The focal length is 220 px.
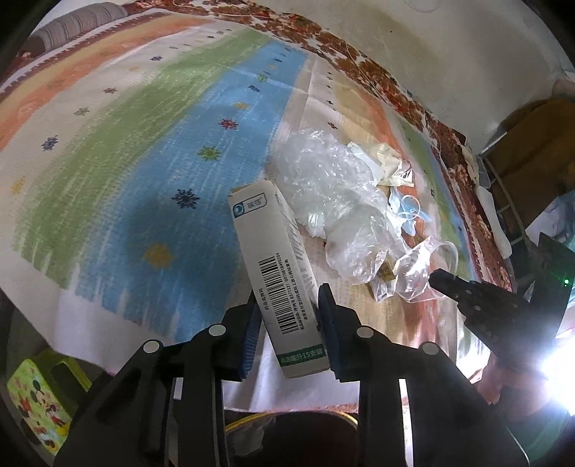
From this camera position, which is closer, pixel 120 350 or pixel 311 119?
pixel 120 350

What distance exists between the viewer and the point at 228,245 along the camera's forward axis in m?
0.173

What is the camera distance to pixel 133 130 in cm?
16.6

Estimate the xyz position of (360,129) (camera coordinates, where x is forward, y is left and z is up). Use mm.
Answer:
(385, -137, 213)

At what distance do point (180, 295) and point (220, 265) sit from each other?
0.130 feet

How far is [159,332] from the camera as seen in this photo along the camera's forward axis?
0.120 m

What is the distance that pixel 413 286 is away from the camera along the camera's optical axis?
0.688 ft

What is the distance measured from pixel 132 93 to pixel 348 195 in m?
0.294

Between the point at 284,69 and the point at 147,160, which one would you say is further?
the point at 284,69

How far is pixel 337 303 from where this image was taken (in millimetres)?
192

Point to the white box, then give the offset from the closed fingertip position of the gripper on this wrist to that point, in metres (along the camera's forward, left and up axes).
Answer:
(284,287), offset (-0.029, 0.003, 0.011)

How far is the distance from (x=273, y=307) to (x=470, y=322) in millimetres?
171

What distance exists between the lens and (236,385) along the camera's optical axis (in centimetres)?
13.0

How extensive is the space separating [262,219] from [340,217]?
86 mm

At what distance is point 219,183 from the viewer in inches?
7.64

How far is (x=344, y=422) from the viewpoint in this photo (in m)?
0.197

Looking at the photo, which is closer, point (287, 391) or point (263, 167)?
point (287, 391)

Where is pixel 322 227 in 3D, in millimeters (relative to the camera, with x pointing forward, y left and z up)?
(180, -25, 8)
